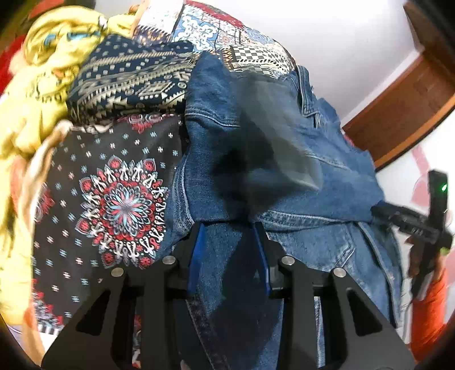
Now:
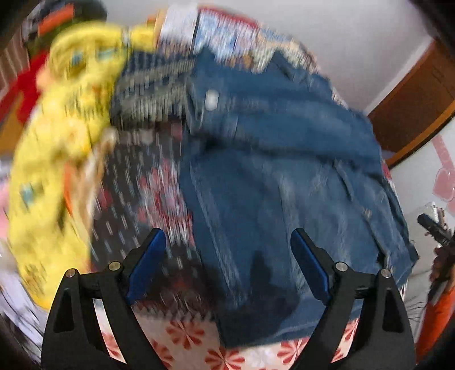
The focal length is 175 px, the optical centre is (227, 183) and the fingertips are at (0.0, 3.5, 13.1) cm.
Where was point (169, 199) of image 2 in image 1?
[115, 207]
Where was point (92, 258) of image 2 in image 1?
[34, 269]
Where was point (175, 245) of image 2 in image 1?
[122, 263]
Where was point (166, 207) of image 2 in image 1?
[111, 216]
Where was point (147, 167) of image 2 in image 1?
[93, 169]
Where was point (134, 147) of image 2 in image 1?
[84, 145]
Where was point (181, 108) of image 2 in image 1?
[141, 98]
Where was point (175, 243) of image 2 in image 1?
[122, 260]
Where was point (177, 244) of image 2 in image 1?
[124, 261]
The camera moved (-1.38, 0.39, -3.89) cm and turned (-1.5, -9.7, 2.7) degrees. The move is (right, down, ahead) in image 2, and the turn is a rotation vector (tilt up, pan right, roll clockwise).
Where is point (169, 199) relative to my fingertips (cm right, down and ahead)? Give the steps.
Same point in image 1: (115, 207)
Lens distortion: too large to triangulate
Depth by eye ≈ 18.8 cm
Right of the camera ≈ -6.5 cm
Down from the camera ≈ 1.7 cm
Offset = (right, down, depth) - fingertips = (-6.5, 1.7, 18.8) - (0.0, 3.5, 13.1) = (-6.5, -1.8, 5.7) cm
Is that point where the fingertips would close? no
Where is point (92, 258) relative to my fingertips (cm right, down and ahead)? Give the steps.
Same point in image 1: (34, 269)
Lens distortion: too large to triangulate
Depth by eye ≈ 14.6 cm
Right of the camera ≈ -15.9 cm
Down from the camera ≈ 8.8 cm
Offset = (right, down, depth) - fingertips = (-15.9, 8.8, 14.6) - (0.0, 3.5, 13.1) = (-15.9, 5.3, 1.5) cm
Is that point where the fingertips would close? no
